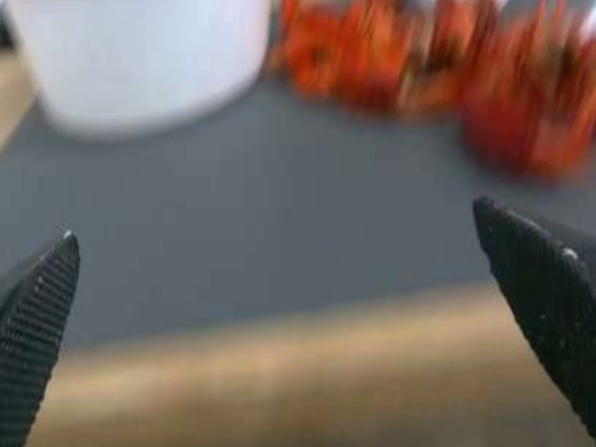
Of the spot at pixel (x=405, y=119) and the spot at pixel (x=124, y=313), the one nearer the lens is the spot at pixel (x=124, y=313).
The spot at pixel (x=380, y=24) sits 33.9 cm from the camera.
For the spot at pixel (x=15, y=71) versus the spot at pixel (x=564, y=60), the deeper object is the spot at pixel (x=15, y=71).
